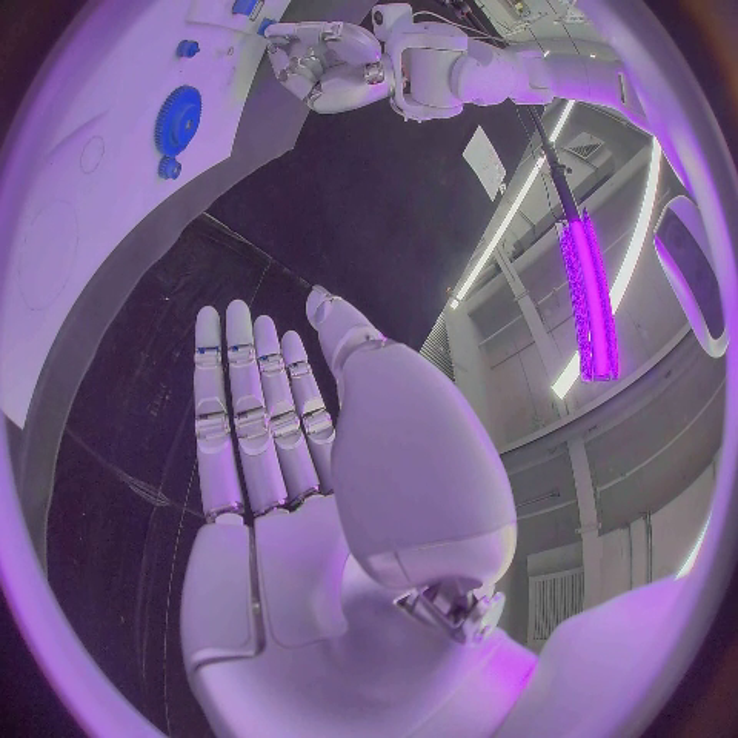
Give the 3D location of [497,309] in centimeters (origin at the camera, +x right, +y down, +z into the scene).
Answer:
(184.9, -64.0, 243.9)

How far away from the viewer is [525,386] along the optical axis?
208.3cm

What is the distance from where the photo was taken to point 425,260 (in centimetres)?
102.2

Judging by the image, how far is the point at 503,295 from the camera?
2.389 metres

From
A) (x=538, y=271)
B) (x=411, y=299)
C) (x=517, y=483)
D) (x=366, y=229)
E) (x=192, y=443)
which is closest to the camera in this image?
(x=192, y=443)

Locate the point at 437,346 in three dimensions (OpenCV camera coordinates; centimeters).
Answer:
(64.8, -14.9, 171.0)

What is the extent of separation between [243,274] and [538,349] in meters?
2.464

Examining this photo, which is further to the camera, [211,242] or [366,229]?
[366,229]

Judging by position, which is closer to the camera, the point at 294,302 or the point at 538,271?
the point at 294,302

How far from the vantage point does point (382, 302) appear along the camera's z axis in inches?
41.59

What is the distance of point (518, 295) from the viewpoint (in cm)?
197.3

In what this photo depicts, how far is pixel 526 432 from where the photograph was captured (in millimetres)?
1883

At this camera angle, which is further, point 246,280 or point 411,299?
point 411,299

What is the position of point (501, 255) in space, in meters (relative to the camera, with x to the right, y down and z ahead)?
(1.912, -1.230, 2.297)

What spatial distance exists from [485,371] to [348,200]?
7.945 ft

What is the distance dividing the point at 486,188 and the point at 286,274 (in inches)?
45.72

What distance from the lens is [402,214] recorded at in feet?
2.917

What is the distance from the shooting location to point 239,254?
2.476 feet

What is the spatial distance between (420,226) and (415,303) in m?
0.336

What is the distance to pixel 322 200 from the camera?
77.9 centimetres

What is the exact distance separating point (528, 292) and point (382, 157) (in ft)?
7.141

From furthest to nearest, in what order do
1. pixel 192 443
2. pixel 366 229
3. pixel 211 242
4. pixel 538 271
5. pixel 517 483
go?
pixel 538 271 → pixel 517 483 → pixel 366 229 → pixel 211 242 → pixel 192 443

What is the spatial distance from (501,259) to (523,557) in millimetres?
2808
